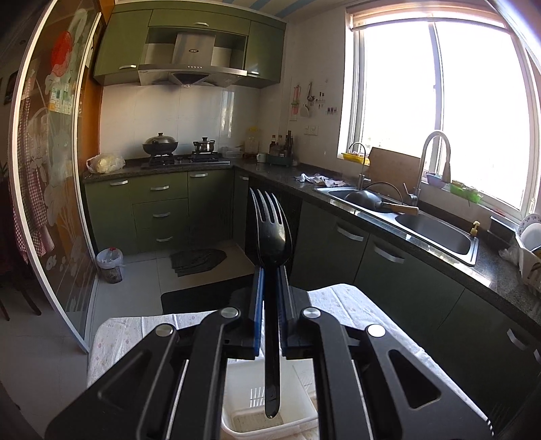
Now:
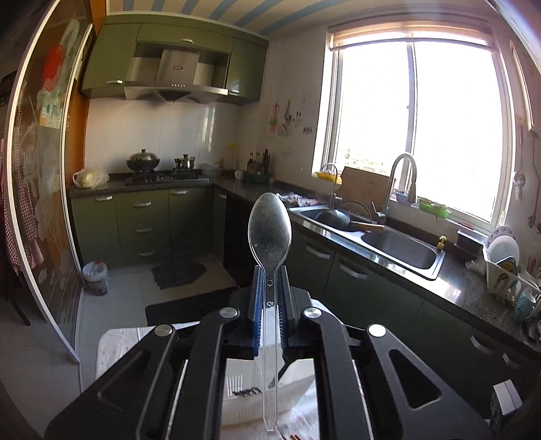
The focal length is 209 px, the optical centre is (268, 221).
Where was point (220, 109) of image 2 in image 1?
[239, 92]
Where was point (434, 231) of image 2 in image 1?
[466, 217]
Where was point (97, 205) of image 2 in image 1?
[112, 190]
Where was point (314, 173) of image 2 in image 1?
[340, 154]
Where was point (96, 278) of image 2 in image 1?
[110, 265]
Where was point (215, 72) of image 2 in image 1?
[233, 55]
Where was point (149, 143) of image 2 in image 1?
[166, 127]
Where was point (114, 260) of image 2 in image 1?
[129, 247]
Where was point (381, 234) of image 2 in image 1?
[413, 217]
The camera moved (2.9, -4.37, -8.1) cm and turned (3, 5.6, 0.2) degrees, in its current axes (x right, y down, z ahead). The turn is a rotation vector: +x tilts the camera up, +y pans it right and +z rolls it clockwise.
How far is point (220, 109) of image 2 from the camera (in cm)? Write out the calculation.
Match in image 1: (239, 92)
Lens distortion: too large to triangulate
Estimated depth ~ 209.8 cm
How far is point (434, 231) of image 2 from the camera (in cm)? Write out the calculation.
Match in image 1: (466, 217)
Lens distortion: too large to triangulate
Estimated depth ~ 87.9 cm
